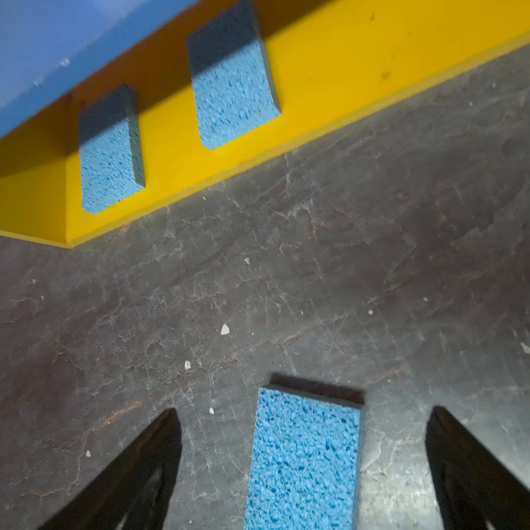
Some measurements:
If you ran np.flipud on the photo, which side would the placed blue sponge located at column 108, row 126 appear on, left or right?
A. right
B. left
B. left
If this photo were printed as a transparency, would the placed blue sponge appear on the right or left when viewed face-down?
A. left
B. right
B. right
